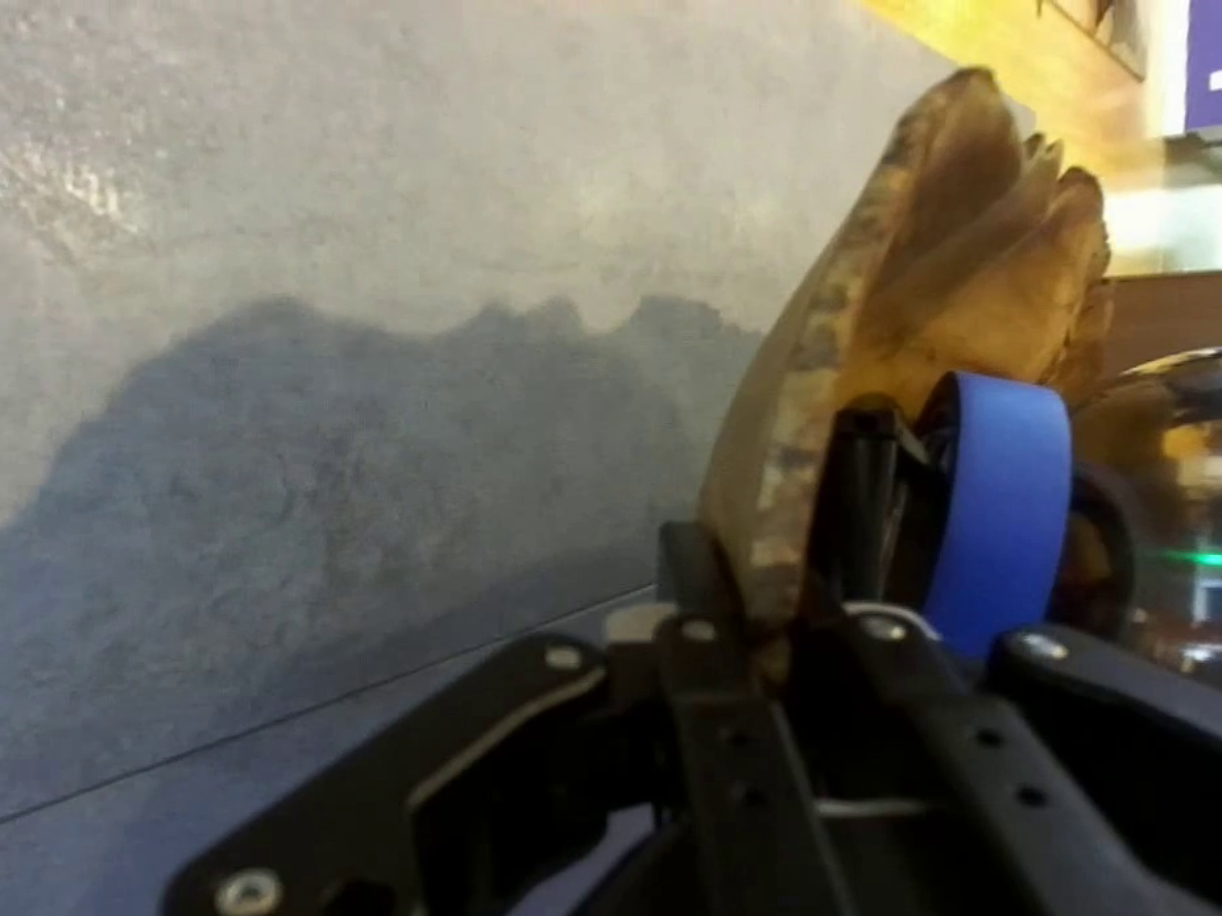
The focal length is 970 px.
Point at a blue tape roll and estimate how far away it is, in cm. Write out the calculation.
Pixel: (999, 604)
Edge pixels: (948, 514), (1066, 518)
Span in the image = sqrt((1066 - 948)**2 + (518 - 514)**2) = 118 px
Physical span ~ 2.4 cm
Depth = focal length * physical span / span in the image = 970 * 2.4 / 118 = 19.7 cm
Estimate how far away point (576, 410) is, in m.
0.290
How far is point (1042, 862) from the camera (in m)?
0.077
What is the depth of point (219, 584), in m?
0.203
